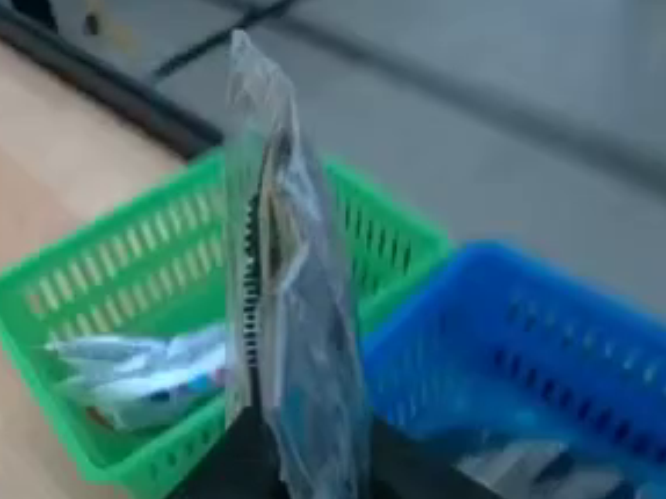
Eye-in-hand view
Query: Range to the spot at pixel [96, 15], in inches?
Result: 92.4
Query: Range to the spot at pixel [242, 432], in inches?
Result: 3.7
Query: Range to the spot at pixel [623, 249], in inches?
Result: 59.4
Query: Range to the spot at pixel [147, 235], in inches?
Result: 12.5
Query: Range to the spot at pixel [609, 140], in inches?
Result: 68.7
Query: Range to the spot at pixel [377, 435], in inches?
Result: 3.7
